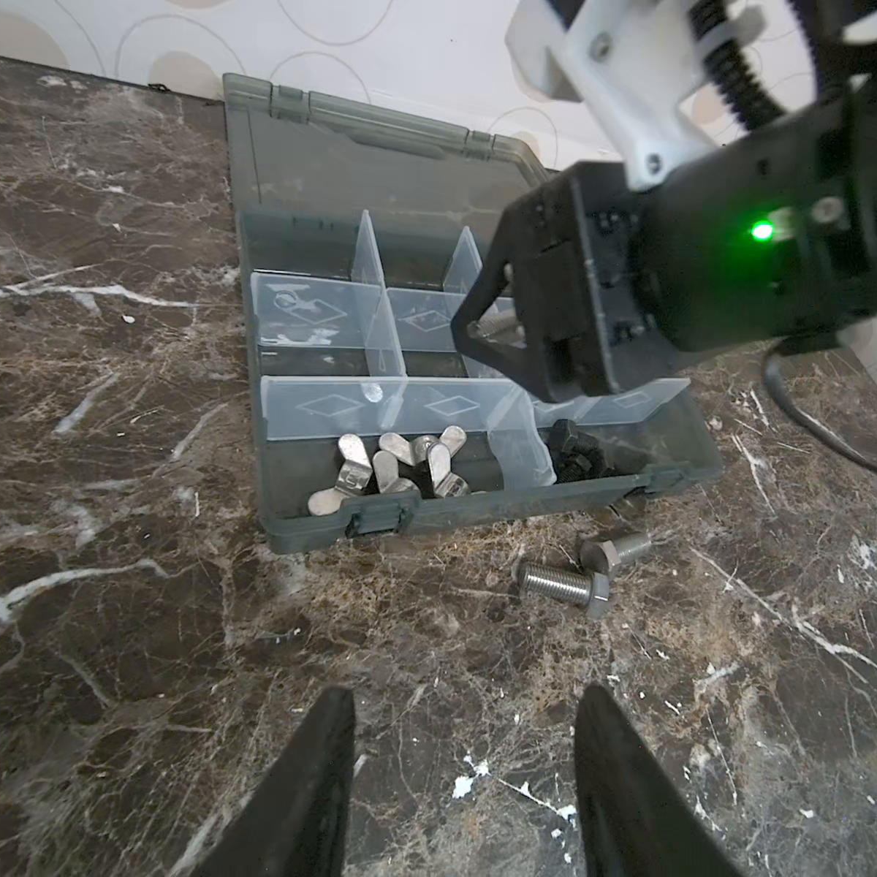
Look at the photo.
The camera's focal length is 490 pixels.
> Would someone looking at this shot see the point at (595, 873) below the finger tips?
Yes.
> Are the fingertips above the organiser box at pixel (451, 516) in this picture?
No.
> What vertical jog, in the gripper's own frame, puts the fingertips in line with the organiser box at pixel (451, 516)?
The TCP, moving up or down in the end effector's frame to center on the organiser box at pixel (451, 516), needs to go 6.5 centimeters down.
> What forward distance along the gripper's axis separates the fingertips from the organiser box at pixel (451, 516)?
Depth-wise, along the approach, the organiser box at pixel (451, 516) lies in front of the fingers by 15.2 centimeters.
